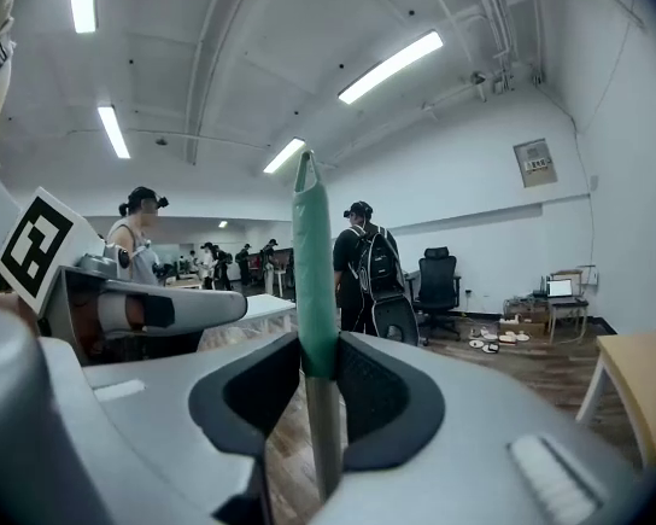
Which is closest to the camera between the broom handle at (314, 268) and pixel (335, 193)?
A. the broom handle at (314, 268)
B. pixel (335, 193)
A
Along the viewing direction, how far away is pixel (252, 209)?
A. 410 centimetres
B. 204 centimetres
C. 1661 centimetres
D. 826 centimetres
A
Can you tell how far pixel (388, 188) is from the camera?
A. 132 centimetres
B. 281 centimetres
B
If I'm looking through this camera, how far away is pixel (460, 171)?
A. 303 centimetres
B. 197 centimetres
B
